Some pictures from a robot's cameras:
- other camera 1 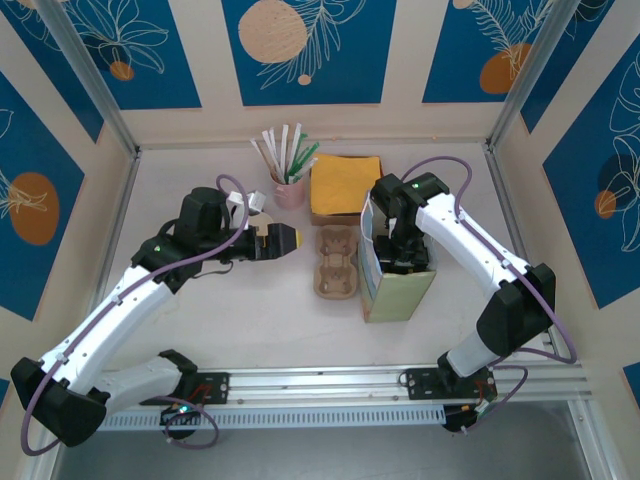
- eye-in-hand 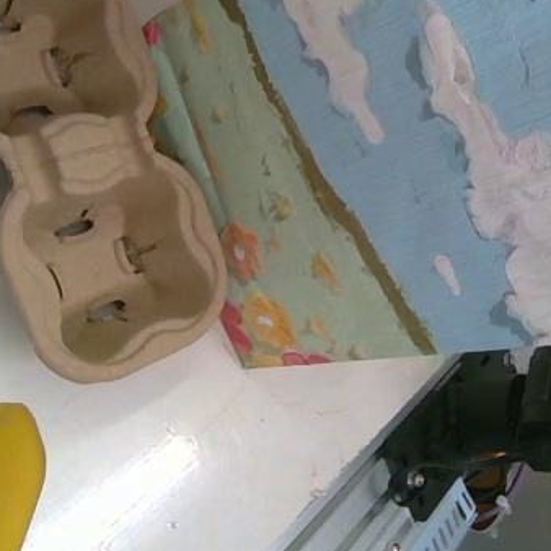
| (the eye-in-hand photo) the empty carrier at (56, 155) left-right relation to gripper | Left. |
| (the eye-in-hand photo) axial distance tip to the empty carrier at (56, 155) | 20 centimetres. |
